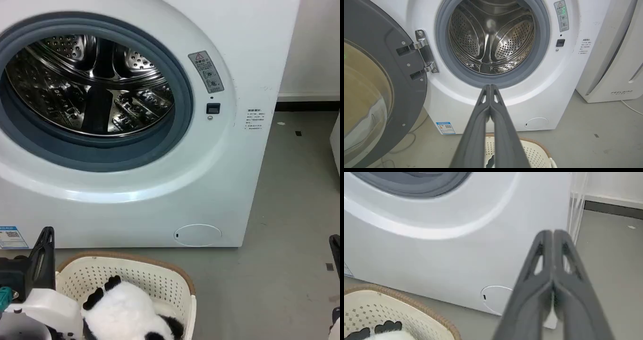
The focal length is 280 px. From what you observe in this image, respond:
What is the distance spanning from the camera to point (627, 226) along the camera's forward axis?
88.4 centimetres

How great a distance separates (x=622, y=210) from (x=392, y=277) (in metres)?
0.740

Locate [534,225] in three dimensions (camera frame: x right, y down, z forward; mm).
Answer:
(65, -49, 435)

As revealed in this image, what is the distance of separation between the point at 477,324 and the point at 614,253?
0.450 meters

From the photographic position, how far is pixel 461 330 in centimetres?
68.2

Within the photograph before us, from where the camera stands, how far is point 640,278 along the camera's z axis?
725mm

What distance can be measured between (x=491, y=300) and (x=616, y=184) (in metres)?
0.571

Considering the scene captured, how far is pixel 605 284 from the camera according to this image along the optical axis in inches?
28.66

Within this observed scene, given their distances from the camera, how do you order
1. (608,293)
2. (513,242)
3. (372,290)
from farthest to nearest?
(608,293) > (372,290) > (513,242)

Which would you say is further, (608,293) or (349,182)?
(608,293)

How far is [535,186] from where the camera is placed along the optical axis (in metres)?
0.385

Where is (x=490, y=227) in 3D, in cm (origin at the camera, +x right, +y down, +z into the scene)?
(-0.4, -4.9, 47.5)

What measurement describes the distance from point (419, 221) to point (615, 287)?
0.516 meters

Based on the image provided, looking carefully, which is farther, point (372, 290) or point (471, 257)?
point (372, 290)

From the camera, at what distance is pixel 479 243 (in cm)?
51.3

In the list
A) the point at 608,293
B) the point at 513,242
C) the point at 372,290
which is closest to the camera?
the point at 513,242

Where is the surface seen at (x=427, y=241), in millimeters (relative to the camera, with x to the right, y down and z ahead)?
(-126, -30, 570)

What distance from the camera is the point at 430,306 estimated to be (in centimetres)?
73.6

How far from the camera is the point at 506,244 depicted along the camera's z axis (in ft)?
1.603

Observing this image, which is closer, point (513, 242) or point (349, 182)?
point (513, 242)

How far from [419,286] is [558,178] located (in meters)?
0.465

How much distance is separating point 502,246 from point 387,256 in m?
0.298

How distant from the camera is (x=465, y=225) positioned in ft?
1.696
